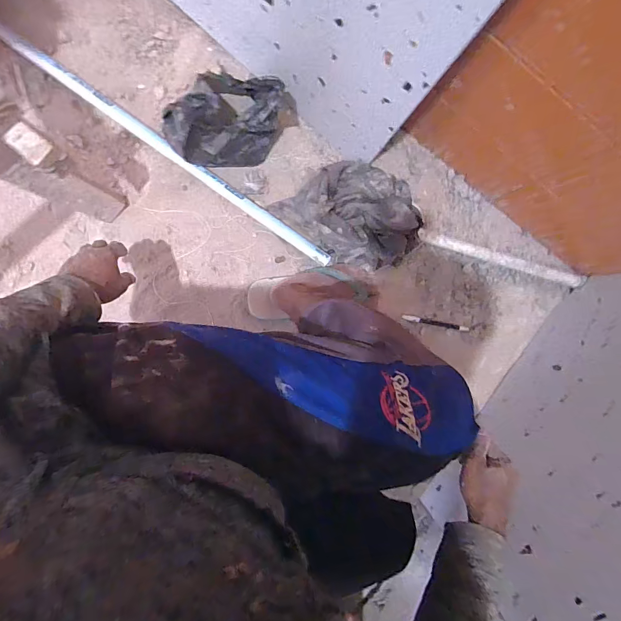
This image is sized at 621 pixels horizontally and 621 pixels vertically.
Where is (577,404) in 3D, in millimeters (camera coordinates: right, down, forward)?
(450, 158, 628)

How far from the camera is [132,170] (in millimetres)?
765

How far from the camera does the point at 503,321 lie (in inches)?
33.07

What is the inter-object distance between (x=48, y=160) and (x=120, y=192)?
29.1 centimetres

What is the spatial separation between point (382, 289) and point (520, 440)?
15.10 inches

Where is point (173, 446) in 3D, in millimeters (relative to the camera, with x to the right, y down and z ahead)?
(-113, 112, 307)

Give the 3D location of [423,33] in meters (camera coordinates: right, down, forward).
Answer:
(0.140, -0.344, 0.464)

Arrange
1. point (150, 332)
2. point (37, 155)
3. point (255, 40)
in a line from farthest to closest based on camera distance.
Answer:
point (255, 40), point (37, 155), point (150, 332)

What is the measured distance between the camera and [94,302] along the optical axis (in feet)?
1.585

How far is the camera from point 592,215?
0.704 meters

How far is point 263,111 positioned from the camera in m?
0.628

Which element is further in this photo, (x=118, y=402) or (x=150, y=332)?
(x=150, y=332)

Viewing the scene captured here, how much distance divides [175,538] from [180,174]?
2.374 feet

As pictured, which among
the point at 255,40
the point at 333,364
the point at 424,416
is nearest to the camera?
the point at 424,416

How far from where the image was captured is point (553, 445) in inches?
24.53

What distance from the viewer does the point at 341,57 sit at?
0.579 metres

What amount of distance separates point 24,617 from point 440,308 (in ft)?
2.634

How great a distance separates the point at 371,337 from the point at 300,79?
1.763 feet

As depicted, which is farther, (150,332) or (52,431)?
(150,332)

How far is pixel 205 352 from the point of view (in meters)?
0.363

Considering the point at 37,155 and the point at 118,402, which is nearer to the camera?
the point at 118,402

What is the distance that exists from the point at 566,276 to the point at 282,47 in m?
0.742

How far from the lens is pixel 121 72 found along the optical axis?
76.7 cm
